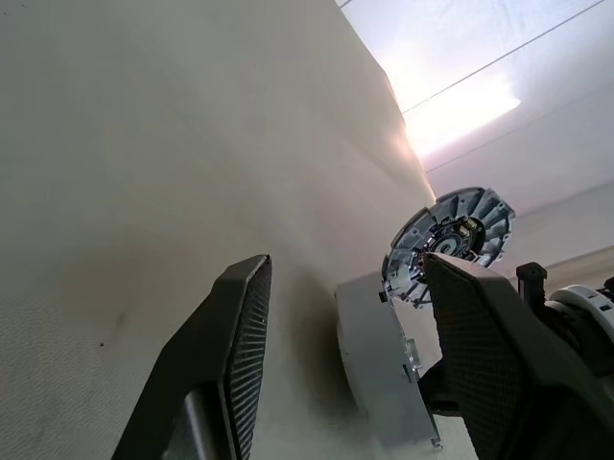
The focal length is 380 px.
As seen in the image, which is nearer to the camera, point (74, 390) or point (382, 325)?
point (74, 390)

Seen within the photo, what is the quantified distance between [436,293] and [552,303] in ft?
0.61

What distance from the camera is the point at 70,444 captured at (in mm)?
95

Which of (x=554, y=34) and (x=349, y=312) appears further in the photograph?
(x=554, y=34)

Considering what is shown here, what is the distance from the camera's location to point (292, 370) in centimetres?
17.5

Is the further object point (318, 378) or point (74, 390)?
point (318, 378)

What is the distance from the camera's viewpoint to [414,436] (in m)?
0.18

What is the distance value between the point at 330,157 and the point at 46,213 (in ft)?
0.84

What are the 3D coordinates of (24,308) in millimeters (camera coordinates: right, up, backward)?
(-76, -21, -99)

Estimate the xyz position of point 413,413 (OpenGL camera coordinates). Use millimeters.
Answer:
(52, -89, -180)

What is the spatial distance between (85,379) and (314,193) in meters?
0.20

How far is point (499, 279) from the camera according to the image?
7.7 cm

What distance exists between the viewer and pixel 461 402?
81mm

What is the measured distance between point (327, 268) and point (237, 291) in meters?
0.17

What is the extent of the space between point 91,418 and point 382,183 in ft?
1.29

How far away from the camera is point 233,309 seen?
72 mm

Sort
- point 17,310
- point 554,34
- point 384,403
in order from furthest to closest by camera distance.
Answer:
point 554,34
point 384,403
point 17,310

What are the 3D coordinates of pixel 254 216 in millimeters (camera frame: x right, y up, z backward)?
(-28, 8, -203)

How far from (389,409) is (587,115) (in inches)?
41.06

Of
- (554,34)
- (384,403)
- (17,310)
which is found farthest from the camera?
(554,34)

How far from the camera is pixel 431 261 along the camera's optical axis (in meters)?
0.10

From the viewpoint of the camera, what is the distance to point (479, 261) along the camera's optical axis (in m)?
0.22

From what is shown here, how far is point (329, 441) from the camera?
176mm
